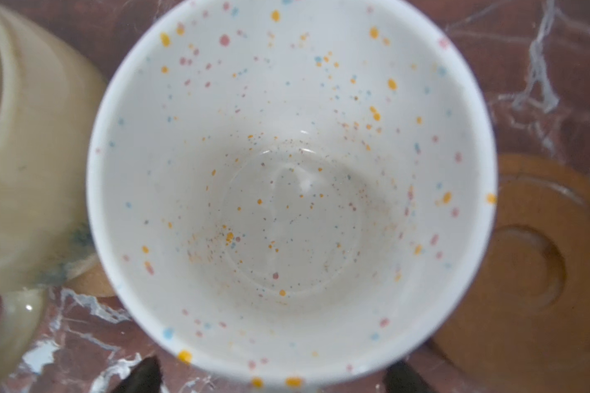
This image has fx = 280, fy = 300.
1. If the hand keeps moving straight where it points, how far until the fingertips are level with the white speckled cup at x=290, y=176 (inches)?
Still 3.0 inches.
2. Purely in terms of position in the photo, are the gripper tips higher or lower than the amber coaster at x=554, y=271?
In the photo, the gripper tips appear lower than the amber coaster at x=554, y=271.
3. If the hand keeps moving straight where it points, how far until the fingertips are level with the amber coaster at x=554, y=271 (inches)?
Still 1.9 inches.
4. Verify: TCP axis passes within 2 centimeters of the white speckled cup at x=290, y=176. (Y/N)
N
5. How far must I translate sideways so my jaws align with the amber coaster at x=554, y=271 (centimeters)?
It's 14.2 centimeters right.
